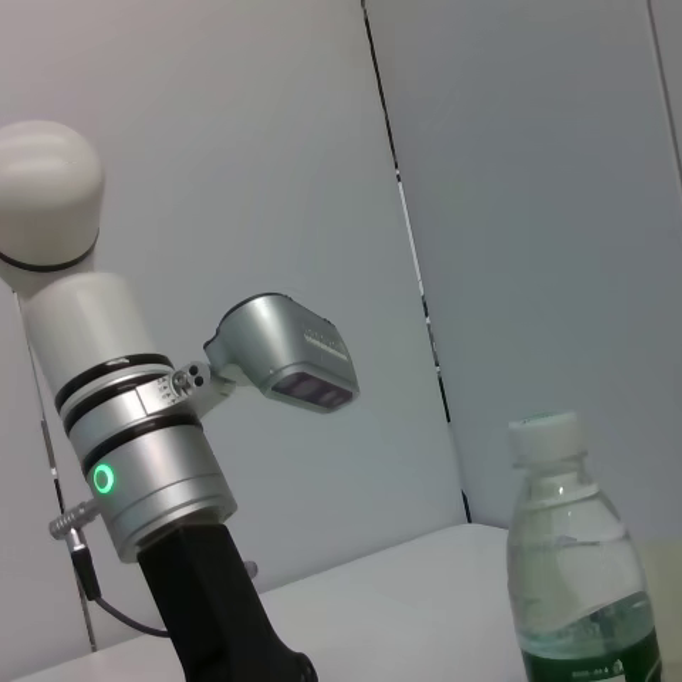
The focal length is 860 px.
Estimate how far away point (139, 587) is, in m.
0.818
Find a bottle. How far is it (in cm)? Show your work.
Position in the image: (583, 618)
Edge pixels: (508, 564), (630, 542)
Apparent size = √((630 − 508)² + (564 − 542)²) = 124 px
Real size ≈ 5.3 cm
Depth = focal length × real size / apparent size = 860 × 5.3 / 124 = 36.8 cm
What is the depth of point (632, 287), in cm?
67.1
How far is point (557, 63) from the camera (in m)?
0.696
